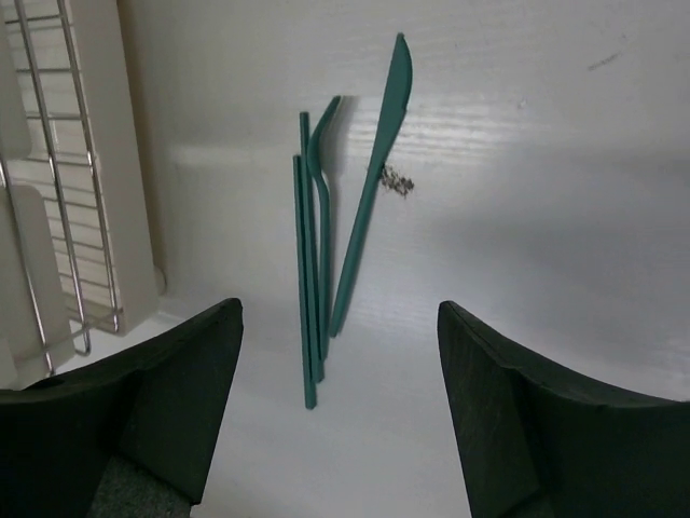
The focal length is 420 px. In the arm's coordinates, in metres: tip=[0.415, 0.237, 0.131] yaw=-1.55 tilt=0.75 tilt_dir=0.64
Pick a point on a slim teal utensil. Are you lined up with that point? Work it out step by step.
Slim teal utensil: at (399, 86)
Going straight down, the gripper lands at: (437, 243)
Error right in the picture: about -0.024 m
Error up in the picture: about 0.084 m
Picture right, in the arm's axes = (cos(yaw), sin(yaw)) = (cos(-1.55), sin(-1.55)) = (0.021, -1.000)
Picture up, in the arm's axes = (-sin(yaw), cos(yaw)) = (1.000, 0.021)
Move = error right * picture right + error up * picture up = -0.024 * (0.021, -1.000) + 0.084 * (1.000, 0.021) = (0.083, 0.026) m
Target = tip + move = (0.415, 0.237) + (0.083, 0.026) = (0.498, 0.263) m
Length of the move = sqrt(0.083^2 + 0.026^2) = 0.087 m
Lined up (within 0.02 m)? 0.087 >= 0.02, so no
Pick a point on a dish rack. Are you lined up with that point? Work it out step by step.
Dish rack: at (82, 162)
Going straight down, the gripper lands at: (437, 243)
Error right in the picture: about -0.229 m
Error up in the picture: about 0.042 m
Picture right, in the arm's axes = (cos(yaw), sin(yaw)) = (cos(-1.55), sin(-1.55)) = (0.021, -1.000)
Picture up, in the arm's axes = (-sin(yaw), cos(yaw)) = (1.000, 0.021)
Move = error right * picture right + error up * picture up = -0.229 * (0.021, -1.000) + 0.042 * (1.000, 0.021) = (0.037, 0.230) m
Target = tip + move = (0.415, 0.237) + (0.037, 0.230) = (0.452, 0.467) m
Length of the move = sqrt(0.037^2 + 0.230^2) = 0.233 m
Lined up (within 0.02 m)? 0.233 >= 0.02, so no
